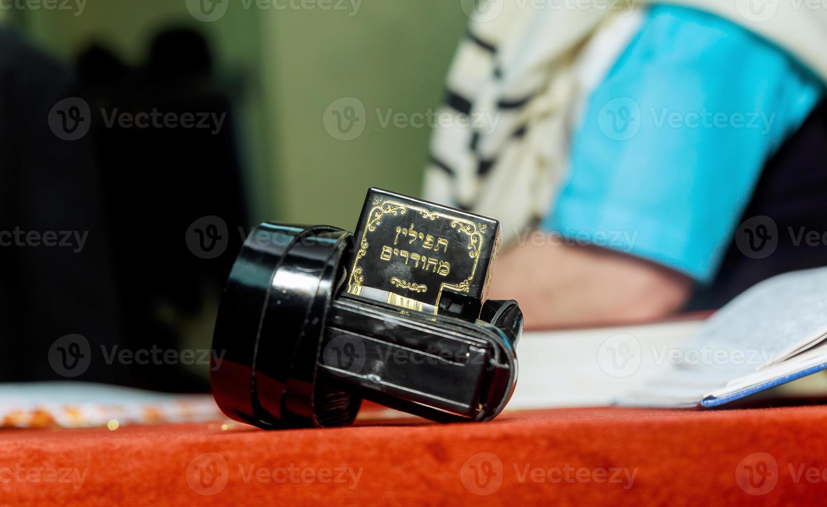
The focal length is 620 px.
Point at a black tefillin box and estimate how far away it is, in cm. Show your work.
Position in the image: (367, 320)
Endpoints: (213, 340), (516, 302)
Size in the image = √((516 - 213)² + (340 - 302)²) = 305 px
Actual size ≈ 11.0 cm
Depth = focal length × actual size / size in the image = 620 × 11.0 / 305 = 22.4 cm
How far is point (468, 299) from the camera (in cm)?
23.7
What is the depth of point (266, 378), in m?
0.223
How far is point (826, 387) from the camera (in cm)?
25.6
